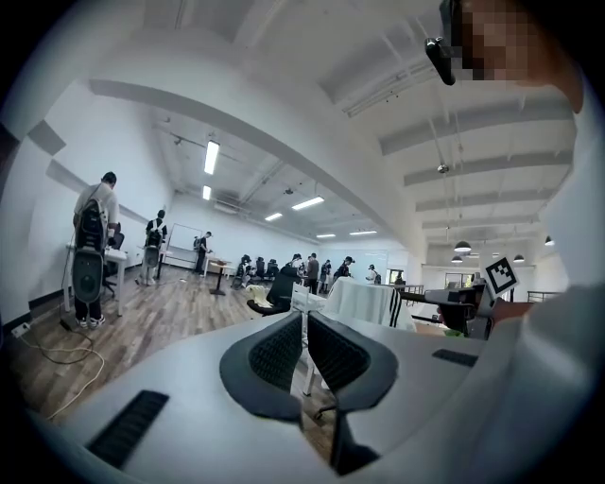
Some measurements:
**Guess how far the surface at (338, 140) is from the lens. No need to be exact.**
Roughly 1.6 m

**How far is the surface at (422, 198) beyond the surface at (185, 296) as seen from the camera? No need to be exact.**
Roughly 1.4 m

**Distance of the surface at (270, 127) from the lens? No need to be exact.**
Roughly 1.1 m

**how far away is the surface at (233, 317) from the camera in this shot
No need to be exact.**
Roughly 2.2 m

